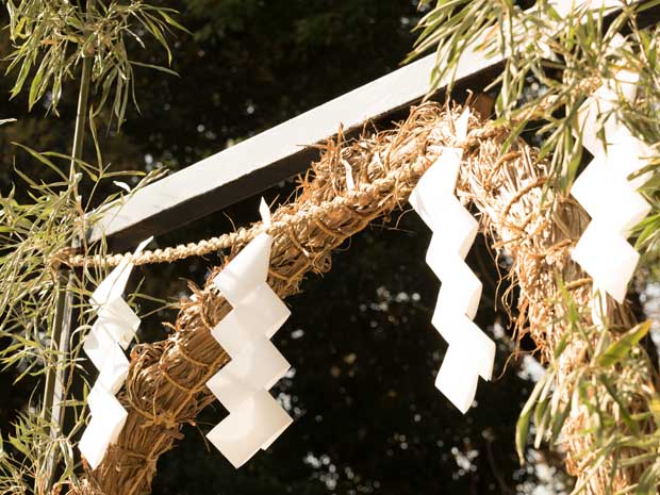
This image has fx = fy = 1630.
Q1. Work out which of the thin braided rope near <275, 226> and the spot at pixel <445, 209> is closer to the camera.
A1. The spot at pixel <445, 209>.

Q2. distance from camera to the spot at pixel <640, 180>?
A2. About 2.13 meters.

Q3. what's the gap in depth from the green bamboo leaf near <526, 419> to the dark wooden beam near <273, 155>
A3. About 0.96 meters.

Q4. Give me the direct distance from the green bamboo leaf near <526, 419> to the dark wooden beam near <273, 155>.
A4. About 1.09 meters.

